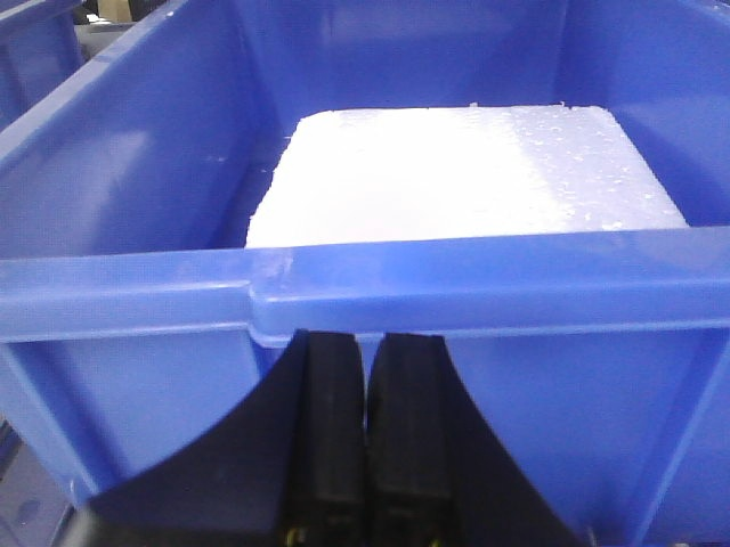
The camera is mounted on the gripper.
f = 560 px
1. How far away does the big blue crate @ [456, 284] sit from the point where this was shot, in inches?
about 5.4 in
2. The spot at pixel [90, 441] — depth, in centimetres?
about 18.9 cm
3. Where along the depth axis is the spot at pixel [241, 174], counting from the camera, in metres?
about 0.510 m
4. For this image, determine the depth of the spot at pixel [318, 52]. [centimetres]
about 56.0 cm
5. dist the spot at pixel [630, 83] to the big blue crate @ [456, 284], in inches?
about 13.8 in
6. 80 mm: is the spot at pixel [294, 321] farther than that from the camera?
yep
